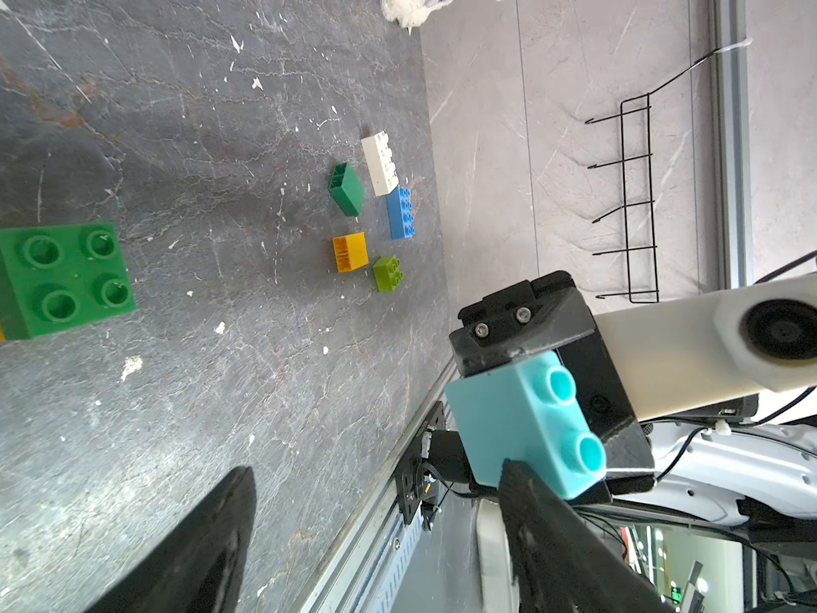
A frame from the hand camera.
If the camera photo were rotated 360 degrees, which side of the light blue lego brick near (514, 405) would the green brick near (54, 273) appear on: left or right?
left
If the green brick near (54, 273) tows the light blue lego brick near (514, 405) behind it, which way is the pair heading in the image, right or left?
left
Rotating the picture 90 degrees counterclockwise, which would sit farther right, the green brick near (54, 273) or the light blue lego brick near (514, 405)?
the light blue lego brick
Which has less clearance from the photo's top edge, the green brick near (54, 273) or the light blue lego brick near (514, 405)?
the green brick
